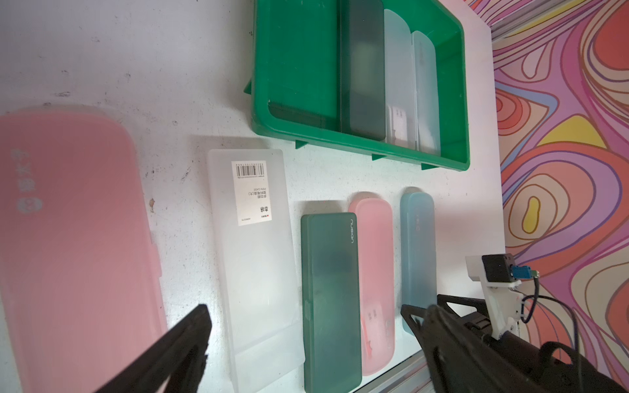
in gripper-cam coordinates, is the dark green case at x=333, y=367 an up move or a down move?
a) down b) up
Answer: a
Sideways adjustment for the pink plastic pencil case at x=372, y=209?
a) right: 79 mm b) left: 79 mm
Answer: a
Tell me whether the jaws would still fall short of the dark green case at x=333, y=367 once pushed 100 mm along their axis.
a) No b) Yes
Answer: a
please estimate depth for the pink plastic pencil case at x=372, y=209
a) 159 mm b) 303 mm c) 577 mm
Answer: b
Should the jaws be shifted right to match up with the dark green case at x=333, y=367?
a) Yes b) No
Answer: a
